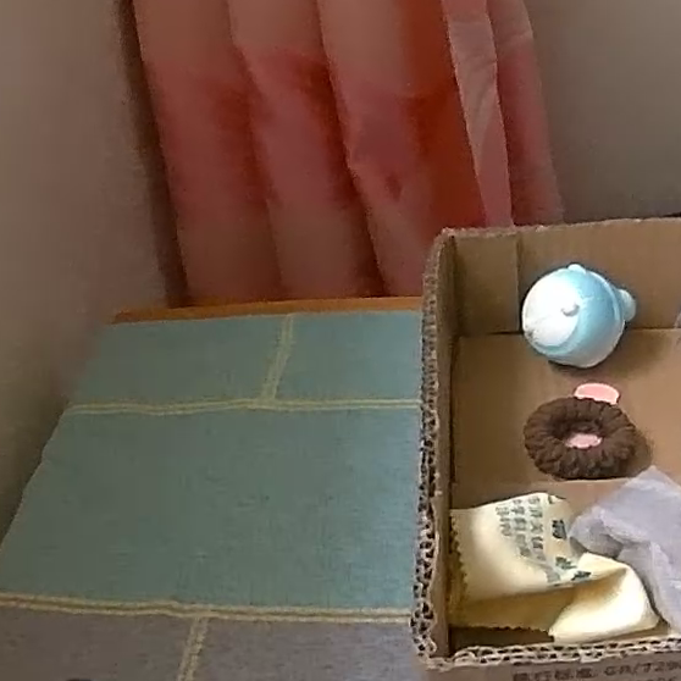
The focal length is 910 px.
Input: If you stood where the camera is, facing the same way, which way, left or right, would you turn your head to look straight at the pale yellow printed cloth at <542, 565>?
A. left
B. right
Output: B
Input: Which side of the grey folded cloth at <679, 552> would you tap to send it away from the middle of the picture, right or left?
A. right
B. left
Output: B
